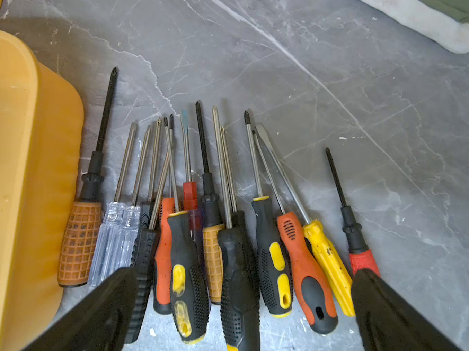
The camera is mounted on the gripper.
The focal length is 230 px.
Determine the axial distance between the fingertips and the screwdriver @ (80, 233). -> 81 millimetres.
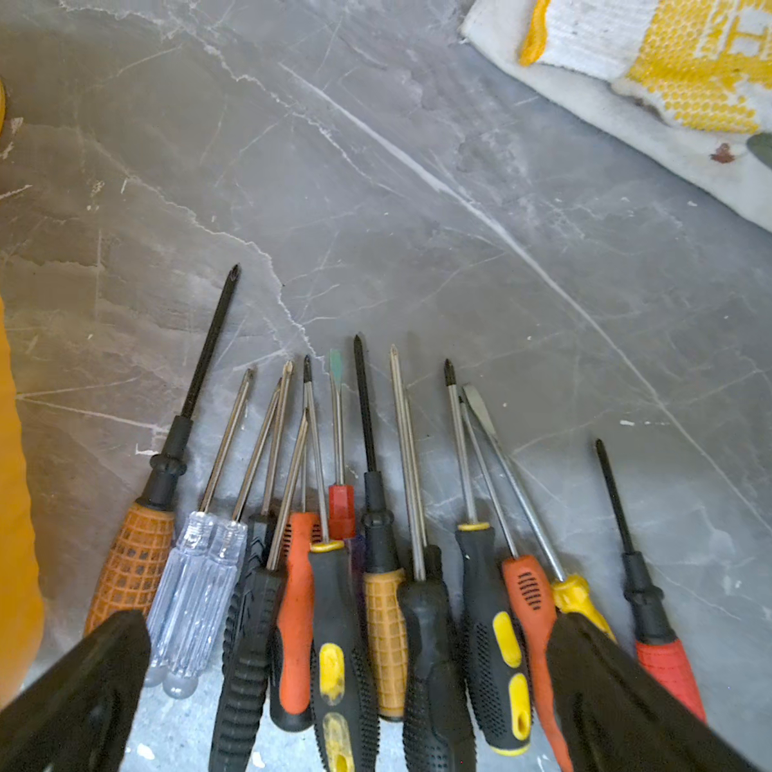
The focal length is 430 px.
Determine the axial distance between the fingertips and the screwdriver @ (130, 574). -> 77 millimetres.
